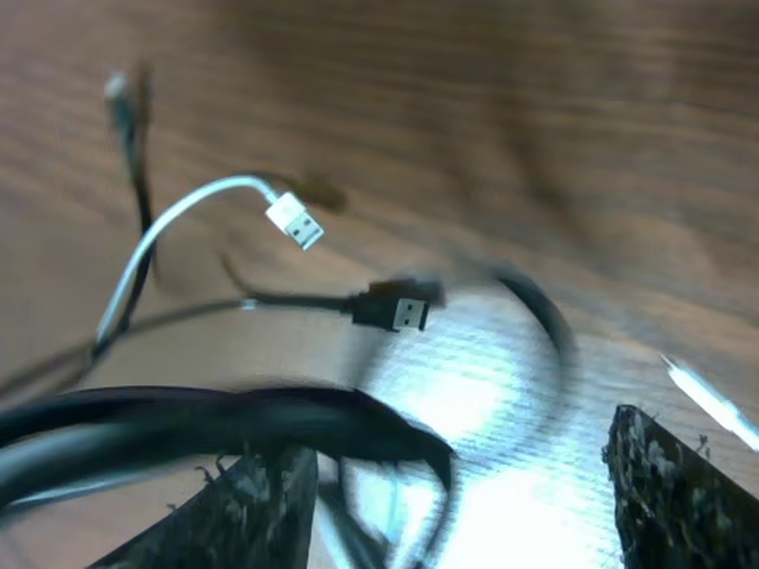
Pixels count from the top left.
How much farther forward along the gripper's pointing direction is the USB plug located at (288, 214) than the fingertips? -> roughly 15.0 cm
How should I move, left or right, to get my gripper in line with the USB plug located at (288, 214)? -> left
